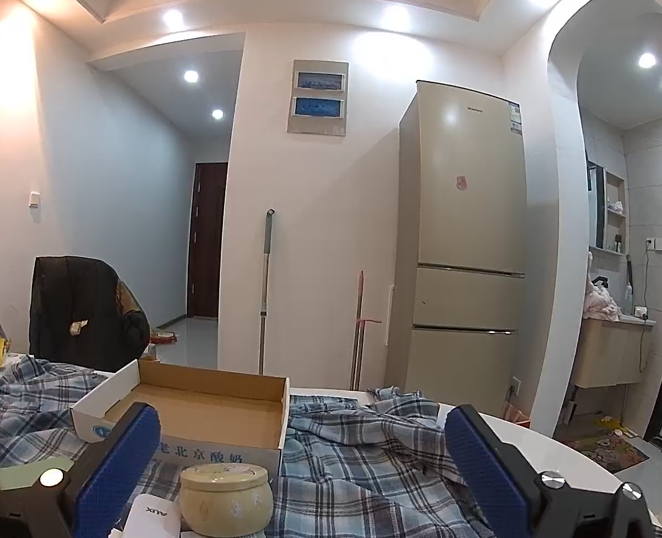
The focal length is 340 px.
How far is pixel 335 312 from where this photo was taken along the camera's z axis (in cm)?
180.1

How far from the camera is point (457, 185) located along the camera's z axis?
4.324 feet

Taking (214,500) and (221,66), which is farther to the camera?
(221,66)

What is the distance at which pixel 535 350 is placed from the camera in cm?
150.7

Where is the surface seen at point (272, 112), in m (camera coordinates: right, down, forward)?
(-0.315, -0.905, 1.781)

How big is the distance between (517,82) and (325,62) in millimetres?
1207

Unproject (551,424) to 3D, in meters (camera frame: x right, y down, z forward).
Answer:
(1.261, 0.812, 1.453)

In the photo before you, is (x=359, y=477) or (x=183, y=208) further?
(x=183, y=208)

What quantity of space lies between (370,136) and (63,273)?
174.1 cm

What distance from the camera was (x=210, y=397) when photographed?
17.26 inches

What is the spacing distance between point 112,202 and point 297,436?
2.884 metres

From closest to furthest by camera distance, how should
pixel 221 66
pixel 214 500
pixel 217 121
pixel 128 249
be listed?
pixel 214 500, pixel 221 66, pixel 128 249, pixel 217 121

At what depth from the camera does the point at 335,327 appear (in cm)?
180.0

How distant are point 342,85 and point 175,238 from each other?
3.014 m

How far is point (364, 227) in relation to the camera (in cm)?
180.8

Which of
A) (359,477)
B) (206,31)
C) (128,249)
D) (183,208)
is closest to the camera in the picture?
(359,477)

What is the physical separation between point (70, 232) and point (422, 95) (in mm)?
2375

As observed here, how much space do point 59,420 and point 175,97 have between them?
339.6 centimetres

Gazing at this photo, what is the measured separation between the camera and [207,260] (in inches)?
172.28

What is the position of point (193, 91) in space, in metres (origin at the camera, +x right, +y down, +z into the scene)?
(-1.241, -1.728, 2.710)

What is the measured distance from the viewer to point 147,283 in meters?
3.215

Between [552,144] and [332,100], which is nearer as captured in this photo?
[552,144]

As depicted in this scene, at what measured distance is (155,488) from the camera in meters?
0.233
